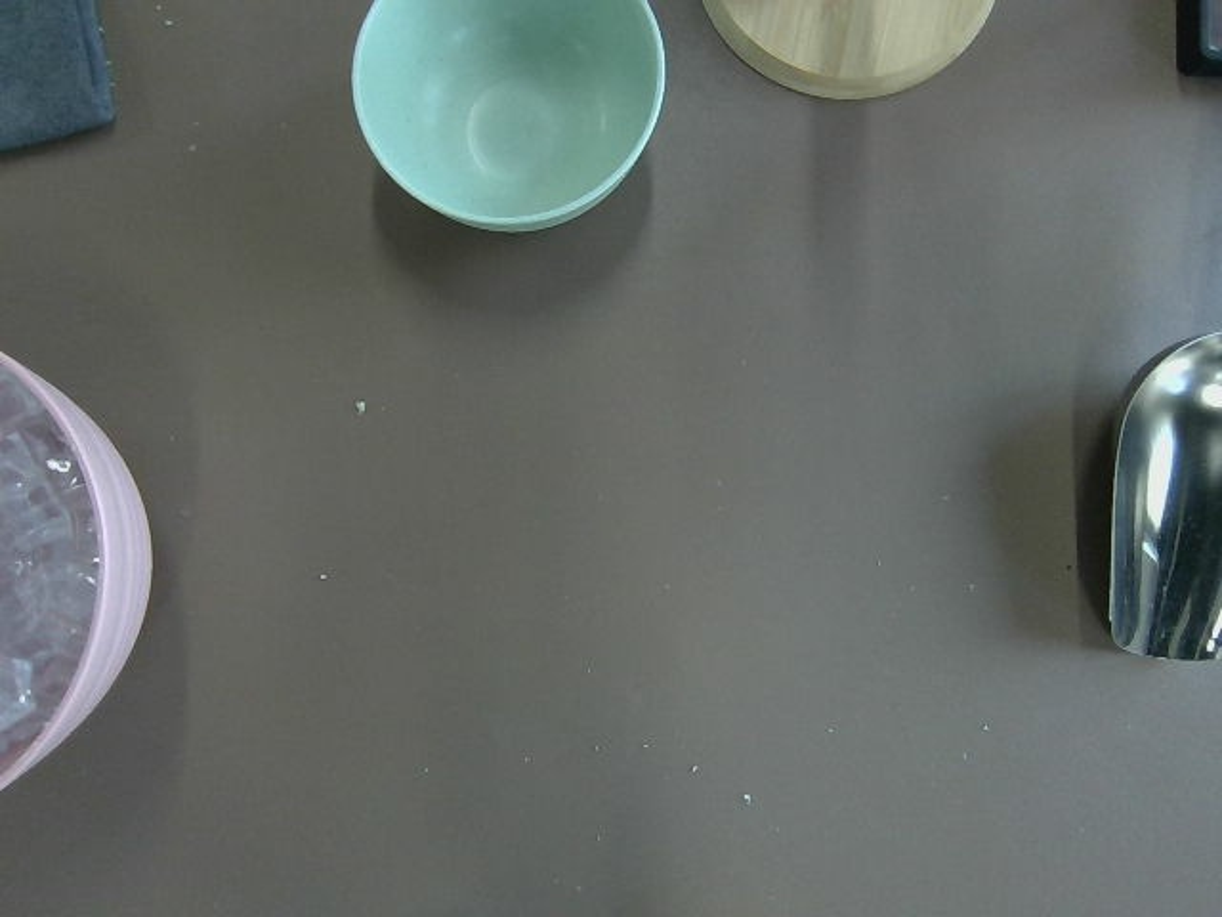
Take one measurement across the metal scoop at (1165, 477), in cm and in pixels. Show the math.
Real span: about 13.4 cm
Endpoints: (1165, 356), (1165, 658)
Span in pixels = 658 - 356 = 302 px
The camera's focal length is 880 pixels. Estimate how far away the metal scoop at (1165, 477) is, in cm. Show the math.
Depth = focal length * real span / span in pixels = 880 * 13.4 / 302 = 39.0 cm
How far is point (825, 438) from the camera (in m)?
0.42
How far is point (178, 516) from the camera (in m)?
0.42
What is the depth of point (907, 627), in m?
0.41
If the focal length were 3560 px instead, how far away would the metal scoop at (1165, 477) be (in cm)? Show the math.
Depth = focal length * real span / span in pixels = 3560 * 13.4 / 302 = 158.0 cm
